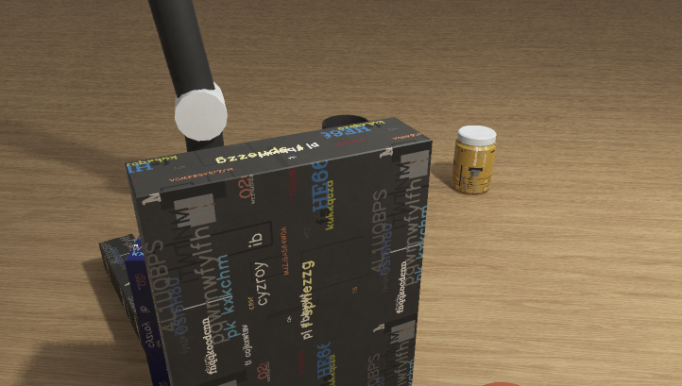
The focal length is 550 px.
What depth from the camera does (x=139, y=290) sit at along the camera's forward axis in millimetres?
459

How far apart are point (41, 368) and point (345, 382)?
1.103 ft

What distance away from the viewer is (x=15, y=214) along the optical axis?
859mm

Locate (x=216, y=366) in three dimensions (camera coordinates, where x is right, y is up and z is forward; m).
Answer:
(-0.089, -0.125, 0.393)

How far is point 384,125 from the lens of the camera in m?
0.415

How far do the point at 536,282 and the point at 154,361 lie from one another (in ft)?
1.536

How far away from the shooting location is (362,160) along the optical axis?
37.2 centimetres

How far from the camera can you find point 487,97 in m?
1.381

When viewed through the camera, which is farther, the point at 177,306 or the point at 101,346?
the point at 101,346

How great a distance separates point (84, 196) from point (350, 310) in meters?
0.655

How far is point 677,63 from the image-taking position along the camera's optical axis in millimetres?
1675

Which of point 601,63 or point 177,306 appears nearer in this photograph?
point 177,306

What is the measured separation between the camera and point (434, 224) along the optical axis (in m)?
0.832

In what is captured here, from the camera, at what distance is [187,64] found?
74.7 cm

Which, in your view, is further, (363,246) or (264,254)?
(363,246)

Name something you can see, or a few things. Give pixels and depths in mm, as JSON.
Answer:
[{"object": "jar", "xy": [473, 159], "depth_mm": 882}, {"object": "box", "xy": [288, 275], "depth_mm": 386}]

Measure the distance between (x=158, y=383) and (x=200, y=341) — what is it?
0.556ft

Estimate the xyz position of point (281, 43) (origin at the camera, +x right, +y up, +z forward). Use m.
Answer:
(-0.206, 0.520, 1.923)
